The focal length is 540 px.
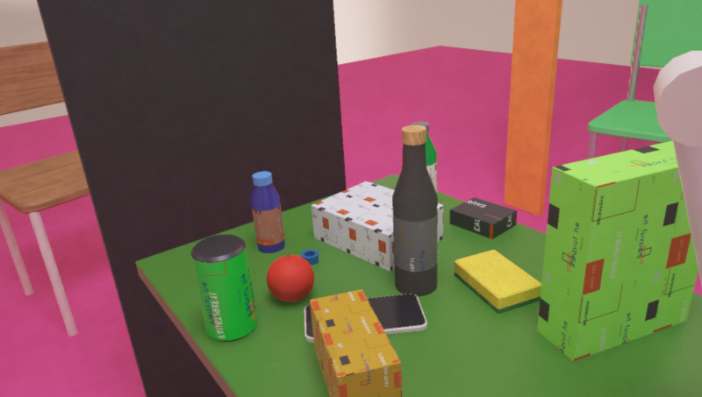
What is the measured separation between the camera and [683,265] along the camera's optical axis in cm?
62.0

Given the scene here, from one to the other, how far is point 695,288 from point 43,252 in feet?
6.650

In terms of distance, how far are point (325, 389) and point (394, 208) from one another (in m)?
0.245

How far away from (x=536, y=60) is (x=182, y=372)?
166.2cm

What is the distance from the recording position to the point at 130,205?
3.486 ft

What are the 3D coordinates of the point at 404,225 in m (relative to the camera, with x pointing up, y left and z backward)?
(-0.036, -0.069, -0.707)

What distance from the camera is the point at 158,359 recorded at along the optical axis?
3.940 feet

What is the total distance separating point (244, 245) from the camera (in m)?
0.658

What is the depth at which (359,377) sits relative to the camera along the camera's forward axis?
1.682 feet

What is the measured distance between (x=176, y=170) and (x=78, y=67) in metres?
0.264

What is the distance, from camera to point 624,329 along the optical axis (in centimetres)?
62.2

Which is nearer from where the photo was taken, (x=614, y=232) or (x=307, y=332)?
(x=614, y=232)

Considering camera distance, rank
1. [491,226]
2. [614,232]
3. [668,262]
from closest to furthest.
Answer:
1. [614,232]
2. [668,262]
3. [491,226]

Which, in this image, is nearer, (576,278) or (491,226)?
(576,278)

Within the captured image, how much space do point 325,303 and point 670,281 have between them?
39.7 centimetres

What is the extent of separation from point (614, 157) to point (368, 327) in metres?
0.325

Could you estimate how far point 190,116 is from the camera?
1082 millimetres

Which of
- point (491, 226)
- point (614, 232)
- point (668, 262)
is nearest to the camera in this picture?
point (614, 232)

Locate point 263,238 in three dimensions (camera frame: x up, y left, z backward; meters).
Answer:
(-0.065, 0.141, -0.872)

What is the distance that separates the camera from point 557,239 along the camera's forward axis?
0.593 metres

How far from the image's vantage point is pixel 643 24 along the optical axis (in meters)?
2.019

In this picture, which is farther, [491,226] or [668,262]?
[491,226]

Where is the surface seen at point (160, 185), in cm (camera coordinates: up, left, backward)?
(2.6, 38.4, -108.6)
